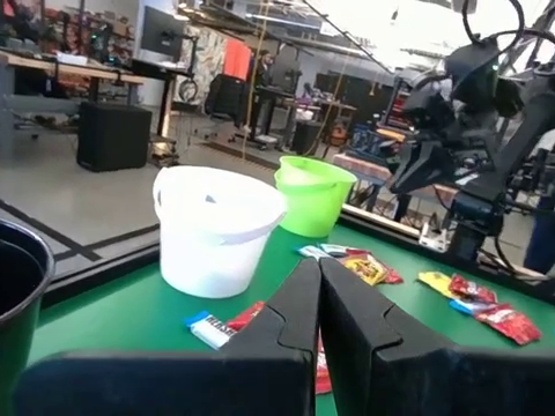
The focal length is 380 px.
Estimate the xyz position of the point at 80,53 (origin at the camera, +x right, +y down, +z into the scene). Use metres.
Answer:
(-1.907, -1.495, 3.660)

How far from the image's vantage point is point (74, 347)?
31.1 cm

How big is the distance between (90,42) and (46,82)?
67.5 cm

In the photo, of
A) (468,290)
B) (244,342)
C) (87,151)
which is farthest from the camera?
(87,151)

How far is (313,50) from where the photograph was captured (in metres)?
4.683

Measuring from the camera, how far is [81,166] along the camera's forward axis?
3.483 meters

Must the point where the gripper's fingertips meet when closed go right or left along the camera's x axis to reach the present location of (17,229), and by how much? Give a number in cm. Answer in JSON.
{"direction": "left", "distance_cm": 17.7}

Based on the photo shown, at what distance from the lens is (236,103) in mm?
5041

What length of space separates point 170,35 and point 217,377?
456.0 cm

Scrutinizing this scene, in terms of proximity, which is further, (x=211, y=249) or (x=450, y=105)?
(x=450, y=105)

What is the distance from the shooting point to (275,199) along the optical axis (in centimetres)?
46.6

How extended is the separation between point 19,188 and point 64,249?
96.8 centimetres

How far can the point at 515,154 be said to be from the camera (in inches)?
25.63

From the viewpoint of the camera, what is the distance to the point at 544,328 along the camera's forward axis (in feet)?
1.776

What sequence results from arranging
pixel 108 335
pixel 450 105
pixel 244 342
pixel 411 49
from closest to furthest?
pixel 244 342, pixel 108 335, pixel 450 105, pixel 411 49

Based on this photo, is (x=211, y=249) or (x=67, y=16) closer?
(x=211, y=249)

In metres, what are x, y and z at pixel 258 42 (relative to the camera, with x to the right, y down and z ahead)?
(-0.245, -2.148, 4.863)

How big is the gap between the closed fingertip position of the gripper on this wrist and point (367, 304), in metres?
0.035

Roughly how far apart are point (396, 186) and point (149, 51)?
160.35 inches

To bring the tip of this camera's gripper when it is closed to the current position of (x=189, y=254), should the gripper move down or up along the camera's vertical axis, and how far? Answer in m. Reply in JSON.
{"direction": "down", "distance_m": 0.030}

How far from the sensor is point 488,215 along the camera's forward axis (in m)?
0.656

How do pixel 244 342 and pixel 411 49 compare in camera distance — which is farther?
pixel 411 49

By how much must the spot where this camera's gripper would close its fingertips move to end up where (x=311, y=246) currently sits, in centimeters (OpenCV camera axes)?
(4.4, 4.4, 51.1)

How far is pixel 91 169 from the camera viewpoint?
134.60 inches

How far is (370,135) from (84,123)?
261.2 centimetres

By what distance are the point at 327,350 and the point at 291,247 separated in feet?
1.719

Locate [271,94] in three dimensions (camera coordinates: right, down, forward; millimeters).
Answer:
(-80, -1485, 4903)
